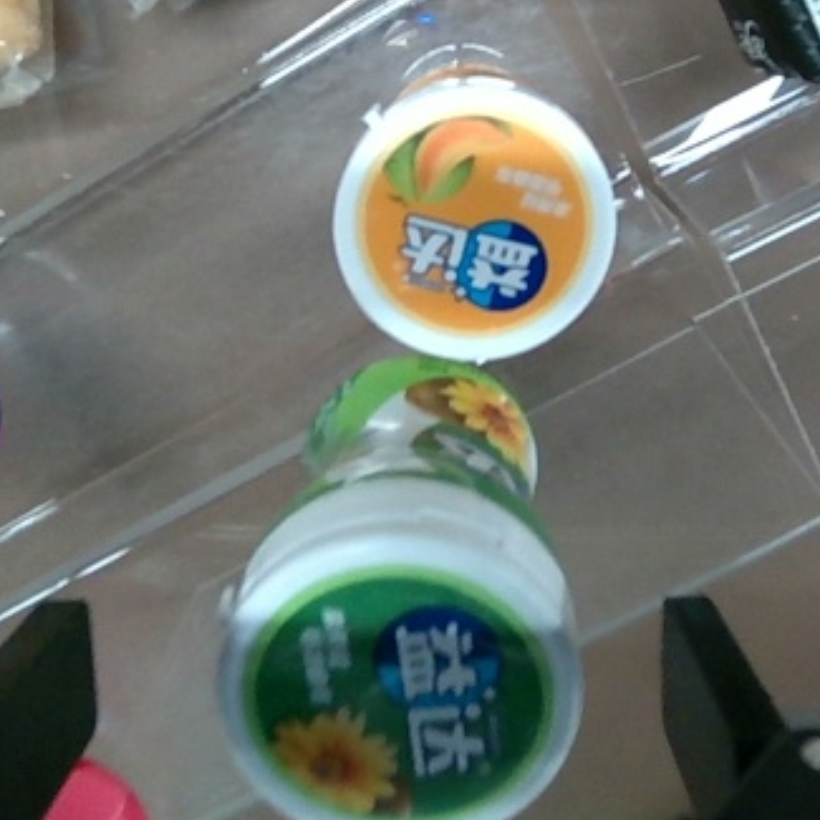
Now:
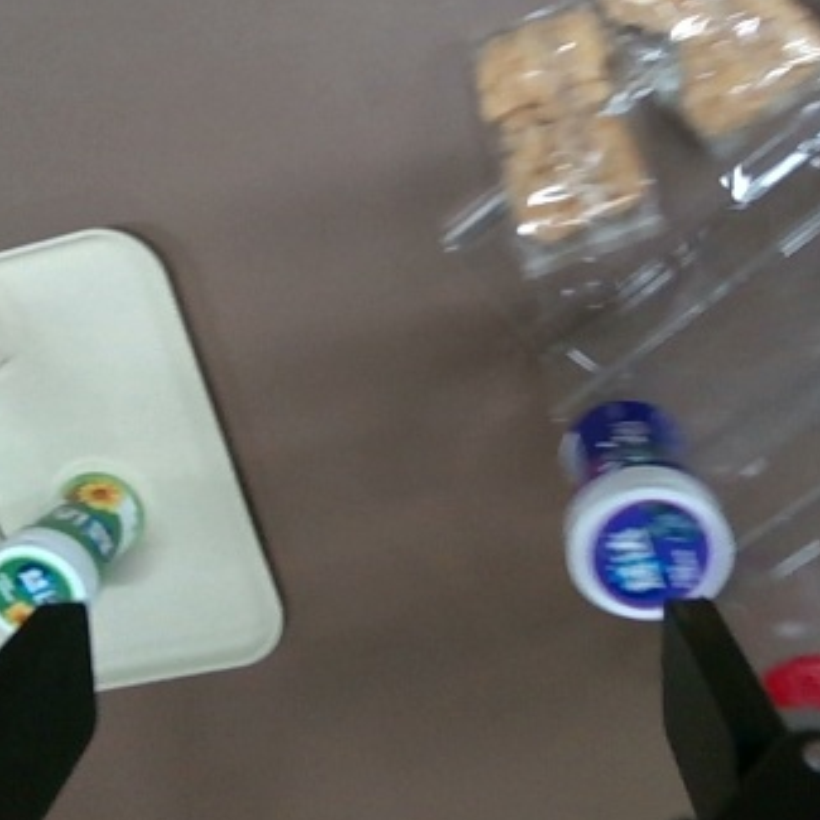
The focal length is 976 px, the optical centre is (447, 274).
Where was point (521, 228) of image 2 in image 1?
out of view
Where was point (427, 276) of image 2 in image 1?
out of view
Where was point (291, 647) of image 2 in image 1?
out of view
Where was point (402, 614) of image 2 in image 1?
out of view
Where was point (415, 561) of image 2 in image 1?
out of view
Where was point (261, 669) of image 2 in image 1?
out of view
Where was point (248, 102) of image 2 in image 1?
out of view
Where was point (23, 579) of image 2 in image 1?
out of view
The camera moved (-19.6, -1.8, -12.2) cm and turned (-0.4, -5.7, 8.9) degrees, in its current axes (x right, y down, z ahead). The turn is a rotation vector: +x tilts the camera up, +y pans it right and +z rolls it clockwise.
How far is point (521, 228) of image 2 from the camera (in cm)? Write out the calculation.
In image 1: out of view, so can't triangulate
Depth by eye ≈ 43.8 cm
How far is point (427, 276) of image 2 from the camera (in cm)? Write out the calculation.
In image 1: out of view, so can't triangulate
Depth by eye ≈ 50.3 cm
